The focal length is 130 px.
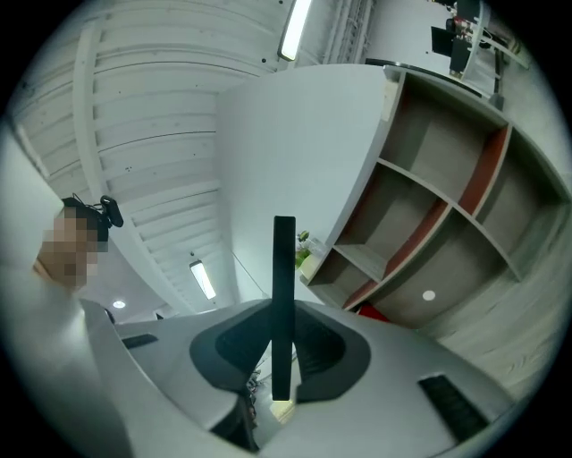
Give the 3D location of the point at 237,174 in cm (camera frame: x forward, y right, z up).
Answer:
(108.9, -44.2, 46.2)

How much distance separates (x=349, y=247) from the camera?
1.565ft

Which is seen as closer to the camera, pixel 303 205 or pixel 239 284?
pixel 303 205

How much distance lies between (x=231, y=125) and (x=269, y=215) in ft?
2.81

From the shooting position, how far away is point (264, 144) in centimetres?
74.2

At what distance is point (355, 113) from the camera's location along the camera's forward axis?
36.7cm

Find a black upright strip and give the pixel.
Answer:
[282,296]

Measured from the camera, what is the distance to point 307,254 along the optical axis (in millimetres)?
679

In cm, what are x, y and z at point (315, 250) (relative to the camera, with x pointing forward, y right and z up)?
(59.7, 12.6, -10.4)

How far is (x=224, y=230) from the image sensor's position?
1822 mm

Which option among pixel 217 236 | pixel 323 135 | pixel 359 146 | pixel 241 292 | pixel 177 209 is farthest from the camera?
pixel 241 292

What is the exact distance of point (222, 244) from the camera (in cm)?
219.8

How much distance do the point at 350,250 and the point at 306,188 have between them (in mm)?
354

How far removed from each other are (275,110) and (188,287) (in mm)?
2929

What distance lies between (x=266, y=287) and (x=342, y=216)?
121.3cm

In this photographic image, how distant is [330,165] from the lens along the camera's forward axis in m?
0.51

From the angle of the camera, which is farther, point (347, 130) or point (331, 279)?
point (331, 279)

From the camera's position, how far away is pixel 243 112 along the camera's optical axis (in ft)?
2.54
